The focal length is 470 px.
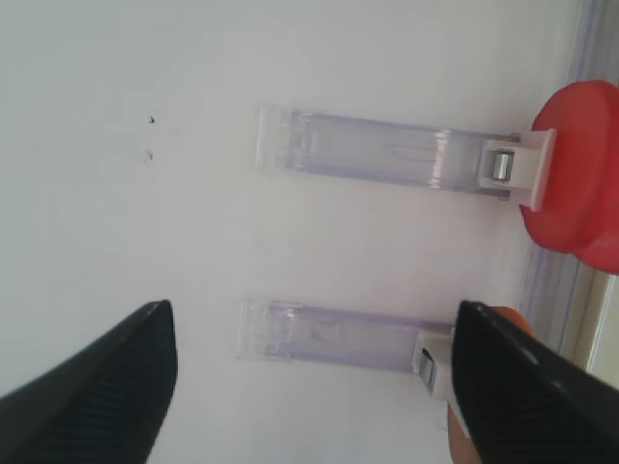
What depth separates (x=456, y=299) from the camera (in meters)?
0.286

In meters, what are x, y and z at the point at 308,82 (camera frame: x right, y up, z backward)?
(-0.002, 0.072, -0.265)

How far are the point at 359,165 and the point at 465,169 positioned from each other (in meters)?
0.061

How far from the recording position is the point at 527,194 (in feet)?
0.768

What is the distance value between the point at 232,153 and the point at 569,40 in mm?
195

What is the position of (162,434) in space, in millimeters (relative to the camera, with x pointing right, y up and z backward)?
(-93, -141, -302)

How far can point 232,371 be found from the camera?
0.963 feet

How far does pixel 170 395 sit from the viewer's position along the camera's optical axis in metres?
0.117

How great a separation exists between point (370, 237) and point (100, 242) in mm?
160

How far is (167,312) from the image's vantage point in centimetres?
11.4

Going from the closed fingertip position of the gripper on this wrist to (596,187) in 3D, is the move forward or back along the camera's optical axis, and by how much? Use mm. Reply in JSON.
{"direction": "forward", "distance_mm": 73}

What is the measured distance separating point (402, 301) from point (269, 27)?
175 mm

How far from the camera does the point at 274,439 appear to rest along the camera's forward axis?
0.989 ft

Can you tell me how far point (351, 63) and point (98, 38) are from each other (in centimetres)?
14.0

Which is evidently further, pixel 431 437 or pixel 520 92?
pixel 431 437

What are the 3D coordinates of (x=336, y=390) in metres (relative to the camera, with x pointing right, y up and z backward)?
(0.016, -0.111, -0.295)

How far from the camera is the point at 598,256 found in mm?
224

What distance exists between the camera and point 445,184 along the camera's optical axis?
274 millimetres

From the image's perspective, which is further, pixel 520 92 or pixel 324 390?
pixel 324 390

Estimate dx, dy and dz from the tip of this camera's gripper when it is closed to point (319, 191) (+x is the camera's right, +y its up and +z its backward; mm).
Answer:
(4, 39, -154)

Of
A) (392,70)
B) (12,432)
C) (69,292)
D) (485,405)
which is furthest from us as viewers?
(69,292)

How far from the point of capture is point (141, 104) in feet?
0.878

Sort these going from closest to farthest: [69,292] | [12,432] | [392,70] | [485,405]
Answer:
[12,432] < [485,405] < [392,70] < [69,292]

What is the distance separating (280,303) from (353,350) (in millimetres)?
54

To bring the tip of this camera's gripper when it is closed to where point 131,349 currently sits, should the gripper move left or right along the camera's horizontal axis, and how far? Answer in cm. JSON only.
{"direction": "left", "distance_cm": 3.6}

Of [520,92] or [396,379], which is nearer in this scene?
[520,92]

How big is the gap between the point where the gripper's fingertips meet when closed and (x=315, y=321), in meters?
0.171
